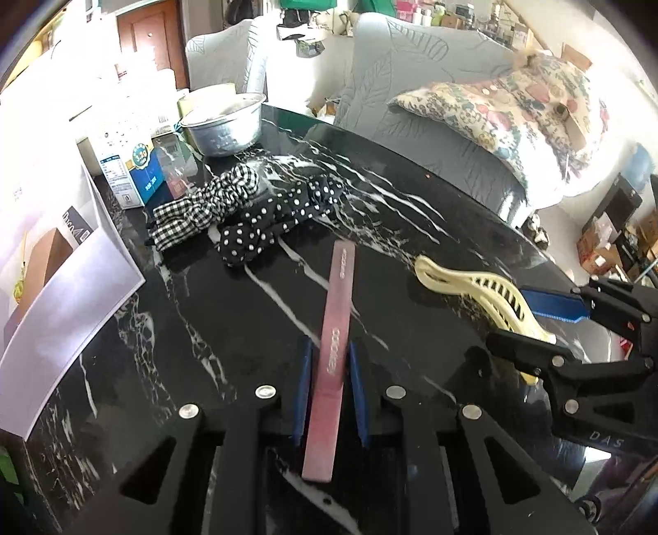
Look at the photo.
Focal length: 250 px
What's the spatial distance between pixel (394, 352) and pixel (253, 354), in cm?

7.6 centimetres

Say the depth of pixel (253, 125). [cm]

22.3 centimetres

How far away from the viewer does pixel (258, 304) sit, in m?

0.145 metres

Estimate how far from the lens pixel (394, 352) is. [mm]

130 millimetres

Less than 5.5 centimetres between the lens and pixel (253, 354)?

no

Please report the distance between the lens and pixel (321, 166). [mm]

231 millimetres

